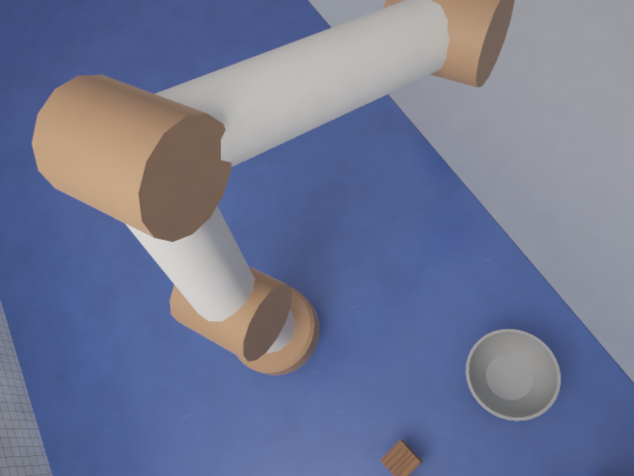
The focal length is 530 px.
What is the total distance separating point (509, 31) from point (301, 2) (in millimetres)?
922

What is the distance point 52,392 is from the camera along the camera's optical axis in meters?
0.714

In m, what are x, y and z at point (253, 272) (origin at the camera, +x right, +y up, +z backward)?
(-0.062, -0.033, -0.512)

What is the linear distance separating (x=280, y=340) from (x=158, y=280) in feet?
0.768

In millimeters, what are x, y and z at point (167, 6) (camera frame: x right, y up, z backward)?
(-261, 405, -923)

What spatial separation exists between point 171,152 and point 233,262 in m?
0.154

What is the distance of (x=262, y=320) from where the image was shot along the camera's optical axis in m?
0.496

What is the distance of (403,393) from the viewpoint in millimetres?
604

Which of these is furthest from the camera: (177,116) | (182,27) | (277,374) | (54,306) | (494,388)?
(182,27)

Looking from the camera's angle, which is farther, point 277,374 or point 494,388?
point 277,374

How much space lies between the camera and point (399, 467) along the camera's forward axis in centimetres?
55.1

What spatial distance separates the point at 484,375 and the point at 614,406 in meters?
0.131

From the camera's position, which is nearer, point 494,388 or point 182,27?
point 494,388

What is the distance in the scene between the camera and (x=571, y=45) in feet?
4.809

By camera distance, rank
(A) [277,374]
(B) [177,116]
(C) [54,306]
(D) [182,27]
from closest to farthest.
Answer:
(B) [177,116] < (A) [277,374] < (C) [54,306] < (D) [182,27]

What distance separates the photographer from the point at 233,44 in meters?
0.855

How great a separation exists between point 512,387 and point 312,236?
302 mm

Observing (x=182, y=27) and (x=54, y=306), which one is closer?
(x=54, y=306)

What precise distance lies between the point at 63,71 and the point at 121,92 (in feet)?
2.382

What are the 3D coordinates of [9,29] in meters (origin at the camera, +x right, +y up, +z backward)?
(-0.588, 0.398, -1.007)

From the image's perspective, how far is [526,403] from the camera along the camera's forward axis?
561 mm

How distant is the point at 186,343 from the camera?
0.691 meters

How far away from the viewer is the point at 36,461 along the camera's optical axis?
0.738 meters
